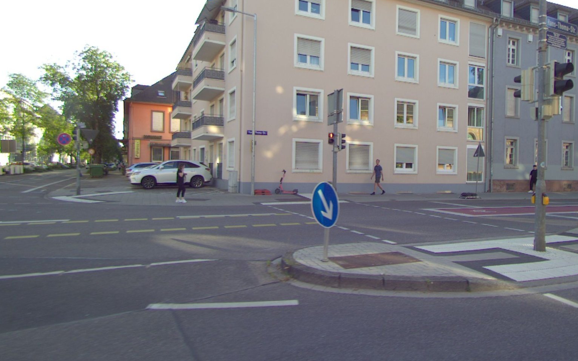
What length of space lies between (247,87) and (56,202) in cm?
932

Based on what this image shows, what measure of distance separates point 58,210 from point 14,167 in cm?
5062

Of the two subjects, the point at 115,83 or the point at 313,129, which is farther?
the point at 115,83

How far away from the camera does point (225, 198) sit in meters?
16.4

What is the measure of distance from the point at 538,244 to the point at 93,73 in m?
43.6

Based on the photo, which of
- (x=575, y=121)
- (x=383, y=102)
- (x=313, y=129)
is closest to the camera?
(x=313, y=129)

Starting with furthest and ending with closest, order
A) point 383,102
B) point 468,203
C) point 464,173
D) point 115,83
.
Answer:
point 115,83
point 464,173
point 383,102
point 468,203

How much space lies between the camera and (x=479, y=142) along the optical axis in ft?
78.9

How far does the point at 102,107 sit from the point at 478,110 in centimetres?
3638

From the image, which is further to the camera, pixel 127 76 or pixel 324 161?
pixel 127 76

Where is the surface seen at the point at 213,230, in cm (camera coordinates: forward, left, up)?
(826, 161, -103)

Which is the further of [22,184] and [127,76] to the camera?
[127,76]

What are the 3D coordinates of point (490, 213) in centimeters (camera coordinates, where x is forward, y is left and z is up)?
(1168, -654, -104)

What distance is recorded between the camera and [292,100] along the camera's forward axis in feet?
63.8

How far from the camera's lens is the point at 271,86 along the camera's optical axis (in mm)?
19051

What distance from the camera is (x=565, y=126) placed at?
87.7ft

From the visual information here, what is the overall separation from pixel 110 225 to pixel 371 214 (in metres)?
6.90

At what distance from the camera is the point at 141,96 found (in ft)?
146

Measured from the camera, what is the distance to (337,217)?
481cm

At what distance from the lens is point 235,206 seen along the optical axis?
13.8m

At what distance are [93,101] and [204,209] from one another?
34244 millimetres

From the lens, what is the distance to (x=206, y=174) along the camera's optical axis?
77.7 feet

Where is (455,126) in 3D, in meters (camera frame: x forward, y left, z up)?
(23.30, -10.82, 3.34)
